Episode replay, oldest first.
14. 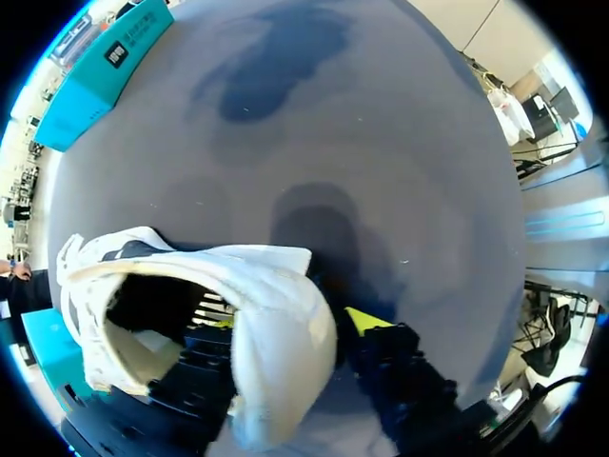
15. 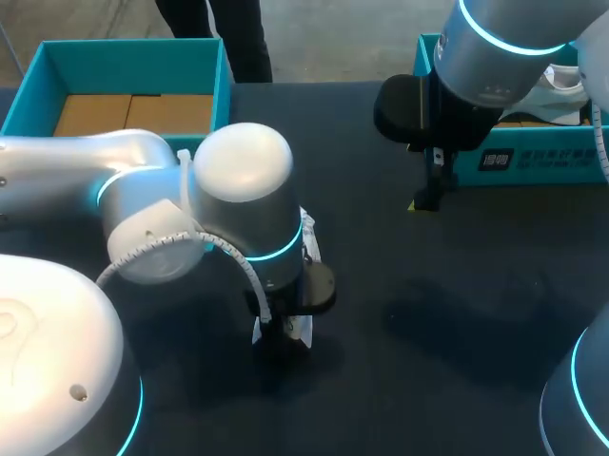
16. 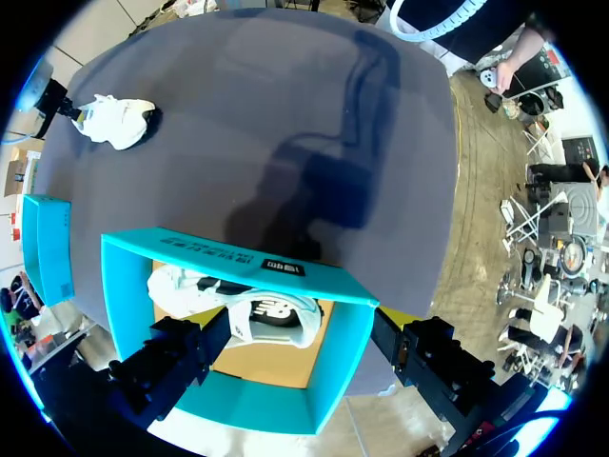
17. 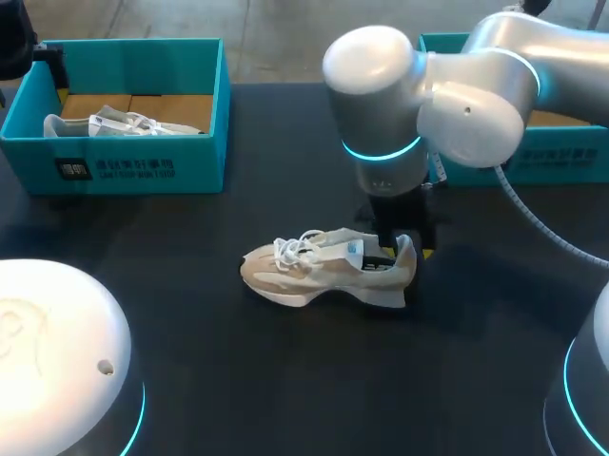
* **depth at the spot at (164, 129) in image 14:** 16.9 cm
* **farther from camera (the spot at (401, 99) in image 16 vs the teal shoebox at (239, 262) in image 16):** the spot at (401, 99) in image 16
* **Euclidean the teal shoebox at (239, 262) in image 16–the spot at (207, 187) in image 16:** 16.1 cm
